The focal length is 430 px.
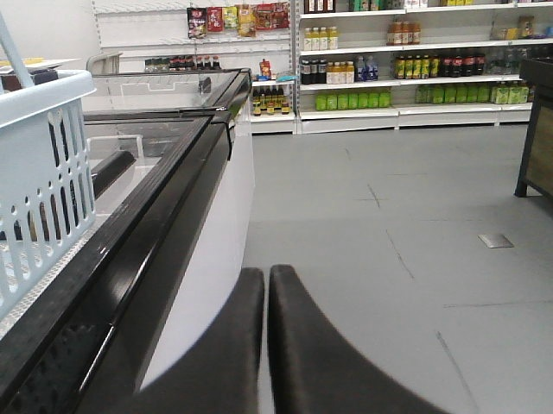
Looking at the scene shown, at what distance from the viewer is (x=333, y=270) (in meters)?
1.813

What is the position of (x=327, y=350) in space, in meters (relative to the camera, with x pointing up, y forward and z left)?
(-0.029, 0.075, -0.011)

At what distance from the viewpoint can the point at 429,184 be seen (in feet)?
8.659

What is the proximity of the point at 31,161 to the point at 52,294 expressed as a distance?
9.9 centimetres

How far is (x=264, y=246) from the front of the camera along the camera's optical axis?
2.029 meters

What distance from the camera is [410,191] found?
255.2 cm

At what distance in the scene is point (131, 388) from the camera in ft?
1.007

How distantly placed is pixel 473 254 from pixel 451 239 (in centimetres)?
14.7

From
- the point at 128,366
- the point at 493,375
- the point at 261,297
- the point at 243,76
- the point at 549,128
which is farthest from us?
the point at 549,128

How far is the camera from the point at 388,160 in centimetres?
308.1

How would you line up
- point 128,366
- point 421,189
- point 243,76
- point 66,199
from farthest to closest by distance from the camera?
point 421,189 > point 243,76 > point 66,199 > point 128,366

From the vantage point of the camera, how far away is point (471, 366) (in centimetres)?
130.8

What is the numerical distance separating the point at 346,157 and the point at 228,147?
2444 mm

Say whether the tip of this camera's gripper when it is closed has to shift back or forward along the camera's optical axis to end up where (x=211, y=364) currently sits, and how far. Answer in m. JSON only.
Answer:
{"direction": "back", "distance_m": 0.049}

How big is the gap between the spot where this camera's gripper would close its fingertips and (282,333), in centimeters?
3.8

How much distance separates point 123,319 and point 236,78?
127.2 centimetres

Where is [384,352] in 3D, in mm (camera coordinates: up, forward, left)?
(-528, 1376, -379)

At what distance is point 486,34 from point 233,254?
12.526 ft

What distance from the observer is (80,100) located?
1.253ft

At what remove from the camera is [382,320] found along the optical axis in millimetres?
1512

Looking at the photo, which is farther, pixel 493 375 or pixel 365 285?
pixel 365 285

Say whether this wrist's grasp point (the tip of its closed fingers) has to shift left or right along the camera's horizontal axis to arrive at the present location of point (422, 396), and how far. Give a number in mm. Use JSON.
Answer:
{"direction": "right", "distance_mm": 440}

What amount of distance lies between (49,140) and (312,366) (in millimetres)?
328

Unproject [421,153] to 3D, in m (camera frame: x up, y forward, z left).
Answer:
(0.254, 3.191, -1.151)

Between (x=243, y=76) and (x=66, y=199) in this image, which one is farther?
(x=243, y=76)

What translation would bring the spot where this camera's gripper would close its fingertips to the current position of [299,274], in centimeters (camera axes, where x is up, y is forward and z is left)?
(-33.7, 167.7, -13.8)

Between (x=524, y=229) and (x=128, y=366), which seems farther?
(x=524, y=229)
